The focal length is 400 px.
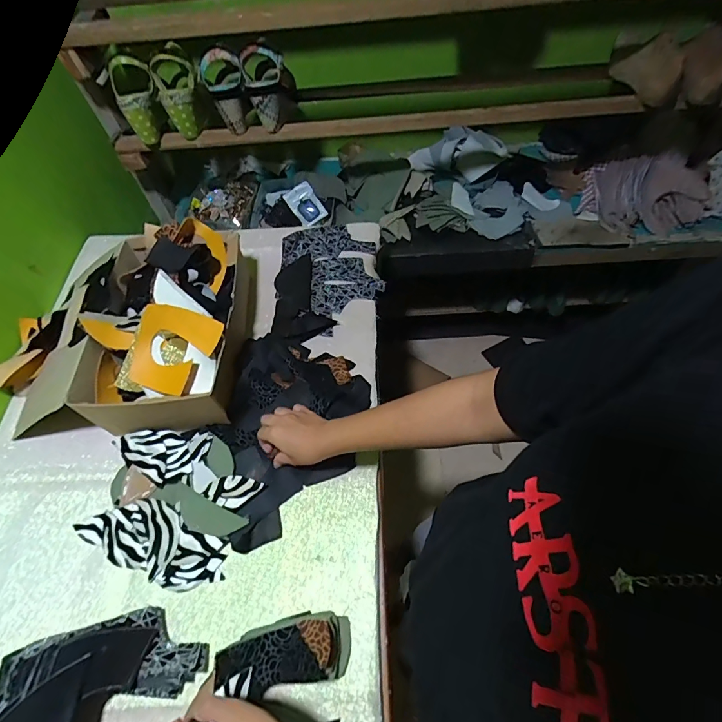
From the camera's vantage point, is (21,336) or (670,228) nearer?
(21,336)

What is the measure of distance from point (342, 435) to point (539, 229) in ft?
2.433

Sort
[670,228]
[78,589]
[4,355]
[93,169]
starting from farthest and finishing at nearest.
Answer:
[670,228] → [93,169] → [4,355] → [78,589]

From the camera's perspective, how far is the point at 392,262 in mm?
974

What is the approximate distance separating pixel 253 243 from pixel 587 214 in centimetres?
77.4

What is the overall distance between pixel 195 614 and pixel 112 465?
250 mm

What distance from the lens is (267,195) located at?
1.006 m

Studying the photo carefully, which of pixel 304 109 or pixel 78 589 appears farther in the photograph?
pixel 304 109

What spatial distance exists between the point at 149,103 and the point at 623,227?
101.9cm

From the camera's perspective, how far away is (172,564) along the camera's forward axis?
0.519 m

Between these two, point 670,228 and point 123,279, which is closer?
point 123,279

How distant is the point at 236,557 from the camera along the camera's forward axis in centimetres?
52.3

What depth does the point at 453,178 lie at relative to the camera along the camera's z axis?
105.3cm

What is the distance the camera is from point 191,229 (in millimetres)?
678

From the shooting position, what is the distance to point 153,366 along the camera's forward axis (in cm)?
58.5

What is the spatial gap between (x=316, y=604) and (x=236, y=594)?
0.102 meters

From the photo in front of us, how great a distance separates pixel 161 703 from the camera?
449mm

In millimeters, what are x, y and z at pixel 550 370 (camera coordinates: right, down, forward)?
(712, 35, 1515)

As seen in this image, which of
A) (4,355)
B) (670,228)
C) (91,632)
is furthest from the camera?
(670,228)

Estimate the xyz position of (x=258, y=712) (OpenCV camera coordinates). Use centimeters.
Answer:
(-8.7, 29.8, 34.2)

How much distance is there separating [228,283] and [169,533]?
0.374 meters

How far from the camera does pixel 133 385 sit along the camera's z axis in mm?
590

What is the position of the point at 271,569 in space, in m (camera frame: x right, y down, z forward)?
(-0.116, 0.269, 0.519)
